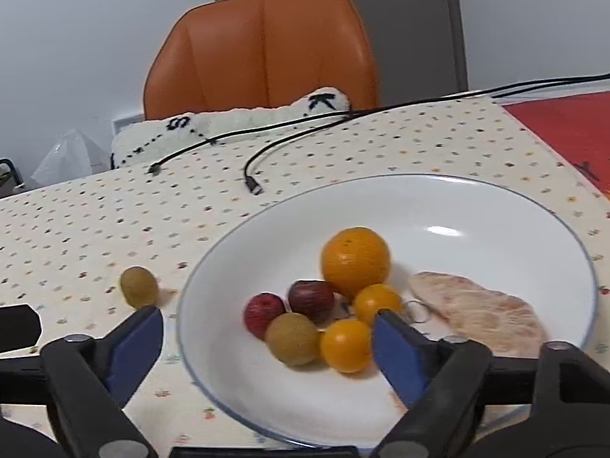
is the small round greenish-brown fruit at pixel column 291, row 337 over 4 centimeters wide
(Y/N)
=> N.
Please give distance of the small round greenish-brown fruit at pixel column 291, row 337 from the white plate at pixel column 483, row 233.
=> About 13.1 centimeters.
The reddish fruit at pixel column 313, row 299 — depth?
=> About 23.9 centimeters.
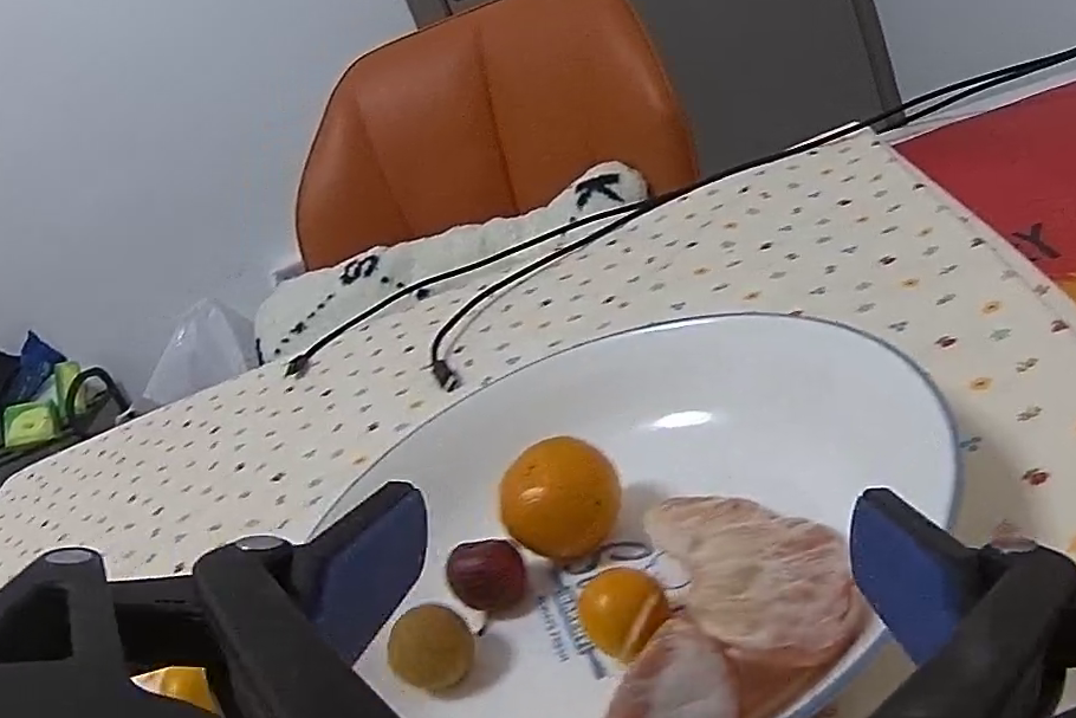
is the small orange fruit at pixel column 559, row 497 over 2.5 centimeters wide
(Y/N)
=> Y.
Please give distance of the small orange fruit at pixel column 559, row 497 from the red fruit at pixel column 487, row 577.
=> About 3.3 centimeters.
The white bowl — depth?
=> About 27.8 centimeters.
